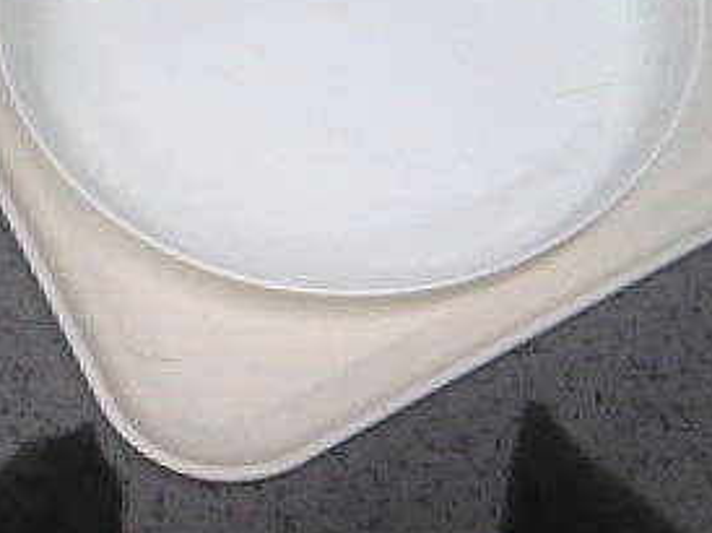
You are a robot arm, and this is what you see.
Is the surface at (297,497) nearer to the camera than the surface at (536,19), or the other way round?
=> the surface at (297,497)
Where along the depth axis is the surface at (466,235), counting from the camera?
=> roughly 319 mm
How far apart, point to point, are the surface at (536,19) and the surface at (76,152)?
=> roughly 130 mm
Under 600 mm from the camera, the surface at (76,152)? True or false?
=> true
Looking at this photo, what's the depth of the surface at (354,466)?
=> roughly 296 mm
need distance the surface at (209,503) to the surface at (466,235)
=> roughly 91 mm
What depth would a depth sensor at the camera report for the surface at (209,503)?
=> roughly 291 mm
